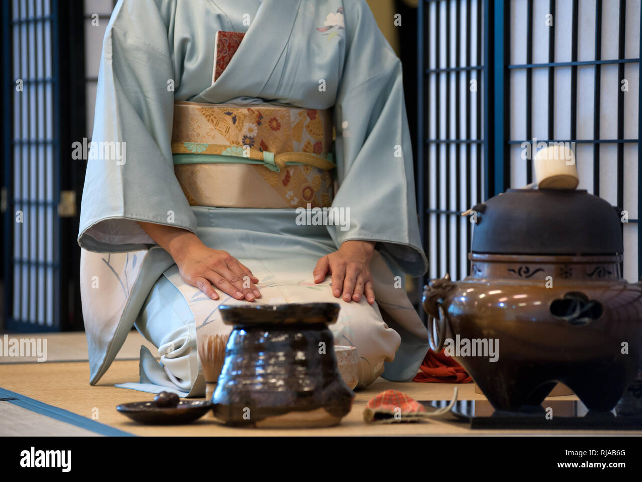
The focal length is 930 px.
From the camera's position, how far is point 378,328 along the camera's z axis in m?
2.51

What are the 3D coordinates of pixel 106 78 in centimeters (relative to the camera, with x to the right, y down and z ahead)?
(-61, -46, 266)

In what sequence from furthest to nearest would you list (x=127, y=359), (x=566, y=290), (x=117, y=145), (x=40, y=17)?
(x=40, y=17), (x=127, y=359), (x=117, y=145), (x=566, y=290)

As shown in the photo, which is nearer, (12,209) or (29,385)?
(29,385)

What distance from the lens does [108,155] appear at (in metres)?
2.61

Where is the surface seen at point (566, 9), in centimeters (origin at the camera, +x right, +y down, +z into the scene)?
(101, -95, 384)

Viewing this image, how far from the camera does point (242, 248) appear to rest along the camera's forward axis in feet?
8.89

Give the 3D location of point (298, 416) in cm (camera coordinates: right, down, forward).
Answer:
(-4, 33, 174)

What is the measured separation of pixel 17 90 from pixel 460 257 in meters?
3.00

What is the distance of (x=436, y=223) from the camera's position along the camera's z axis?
457cm

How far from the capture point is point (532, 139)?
393cm

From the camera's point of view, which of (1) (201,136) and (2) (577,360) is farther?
(1) (201,136)

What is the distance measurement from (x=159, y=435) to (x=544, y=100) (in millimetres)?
2721

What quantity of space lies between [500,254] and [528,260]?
0.21 feet

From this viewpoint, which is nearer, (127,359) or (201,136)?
(201,136)

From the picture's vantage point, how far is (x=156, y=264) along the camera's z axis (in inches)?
105

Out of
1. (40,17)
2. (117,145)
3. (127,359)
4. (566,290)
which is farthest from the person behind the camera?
(40,17)

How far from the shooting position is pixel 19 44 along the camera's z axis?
18.7 feet

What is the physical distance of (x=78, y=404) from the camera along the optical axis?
7.43ft

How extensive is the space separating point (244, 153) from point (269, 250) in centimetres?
29

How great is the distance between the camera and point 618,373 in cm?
183

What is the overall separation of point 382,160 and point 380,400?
1.15 meters
